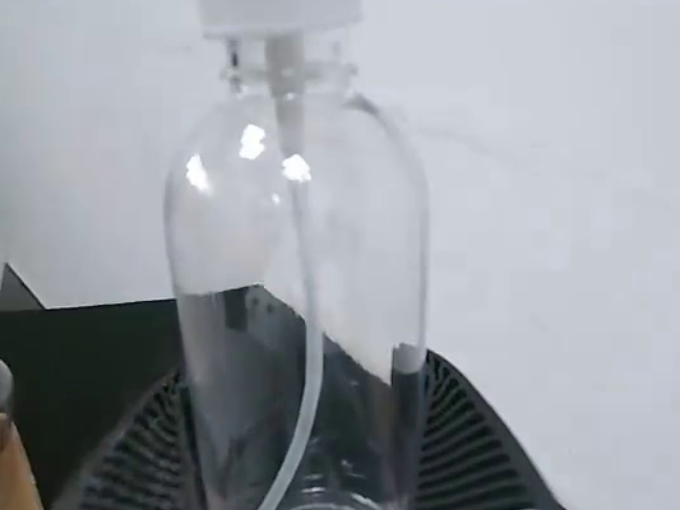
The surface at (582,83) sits 0.397m from the camera.
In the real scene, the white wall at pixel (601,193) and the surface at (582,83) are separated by 0.076m, point to point.
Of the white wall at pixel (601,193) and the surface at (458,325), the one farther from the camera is the surface at (458,325).
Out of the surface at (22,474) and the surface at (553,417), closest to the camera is the surface at (22,474).
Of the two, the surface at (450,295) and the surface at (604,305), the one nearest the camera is the surface at (604,305).
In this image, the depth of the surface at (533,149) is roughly 0.426m.
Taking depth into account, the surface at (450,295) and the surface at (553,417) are 0.125m apart.
